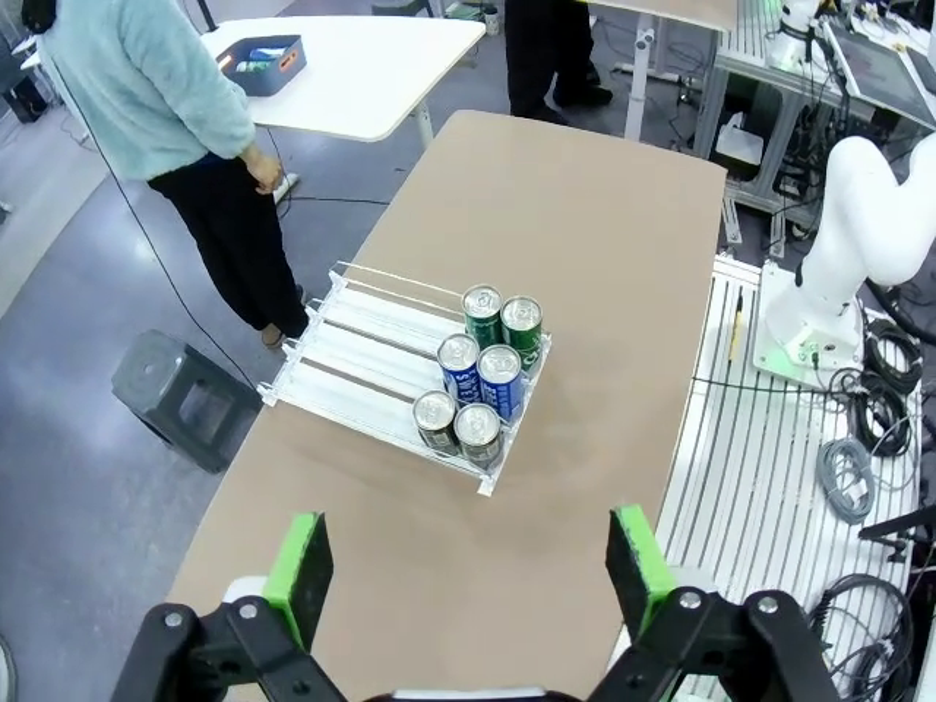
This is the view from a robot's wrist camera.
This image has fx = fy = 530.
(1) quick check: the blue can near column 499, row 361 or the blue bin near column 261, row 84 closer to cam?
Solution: the blue can
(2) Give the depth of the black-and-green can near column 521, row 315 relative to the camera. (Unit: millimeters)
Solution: 644 mm
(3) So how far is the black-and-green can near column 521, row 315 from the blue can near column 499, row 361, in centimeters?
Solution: 7.0 cm
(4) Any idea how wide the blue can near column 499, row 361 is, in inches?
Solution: 1.9 in
